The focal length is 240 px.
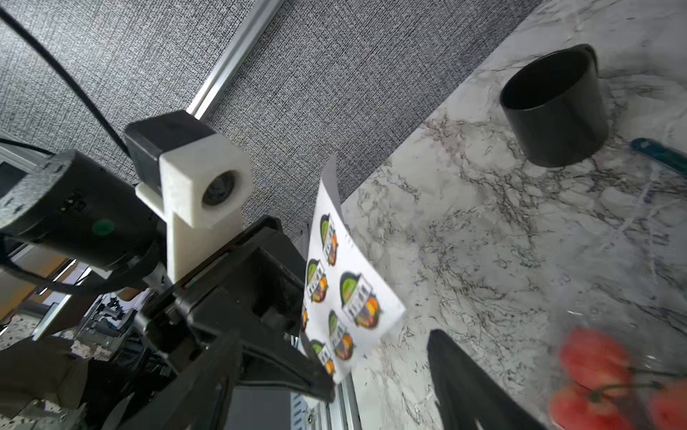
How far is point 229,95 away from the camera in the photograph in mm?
562

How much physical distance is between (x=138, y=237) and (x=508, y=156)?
46.0 cm

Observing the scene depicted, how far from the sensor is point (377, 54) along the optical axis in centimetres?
56.8

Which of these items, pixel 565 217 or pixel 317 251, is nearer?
pixel 317 251

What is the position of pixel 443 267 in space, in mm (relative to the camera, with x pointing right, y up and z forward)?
(159, -79, 349)

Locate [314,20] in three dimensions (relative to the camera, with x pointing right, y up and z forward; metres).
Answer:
(-0.043, 0.378, 0.519)

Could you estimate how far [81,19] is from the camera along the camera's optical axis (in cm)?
45.7

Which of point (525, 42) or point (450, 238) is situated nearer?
point (450, 238)

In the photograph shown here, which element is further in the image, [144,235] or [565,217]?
[565,217]

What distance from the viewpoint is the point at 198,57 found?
0.51 m

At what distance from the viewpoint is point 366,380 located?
346 millimetres

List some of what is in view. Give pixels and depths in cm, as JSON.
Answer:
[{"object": "sheet", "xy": [345, 297], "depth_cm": 9.1}, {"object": "strawberry box", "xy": [595, 368], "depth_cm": 17.7}]

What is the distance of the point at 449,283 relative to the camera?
33.0 cm

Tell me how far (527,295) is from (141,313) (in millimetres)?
343

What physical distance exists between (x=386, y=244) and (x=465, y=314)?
0.18 metres

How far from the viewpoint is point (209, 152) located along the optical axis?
109 mm

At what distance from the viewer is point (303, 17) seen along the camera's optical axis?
1.682 ft

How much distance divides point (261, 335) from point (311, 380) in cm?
3.2
